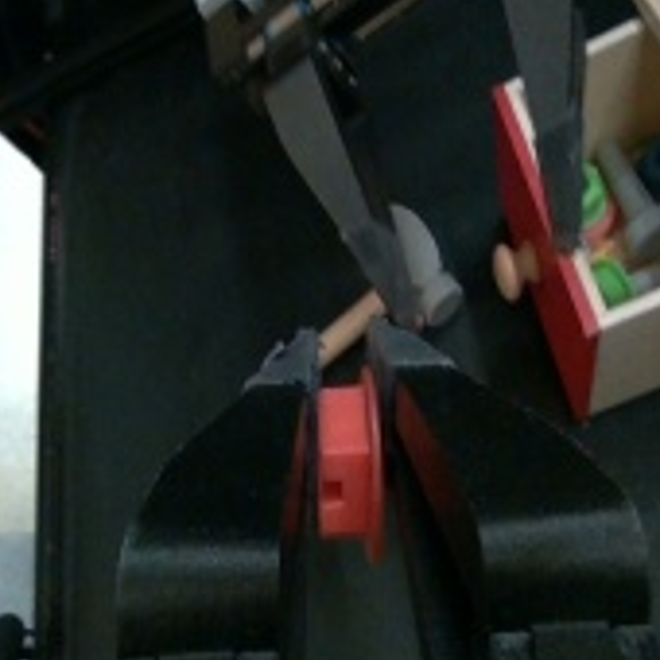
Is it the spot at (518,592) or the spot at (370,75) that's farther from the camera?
the spot at (370,75)
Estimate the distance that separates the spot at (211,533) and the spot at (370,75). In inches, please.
19.3 in
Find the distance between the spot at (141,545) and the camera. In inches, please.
2.9 in
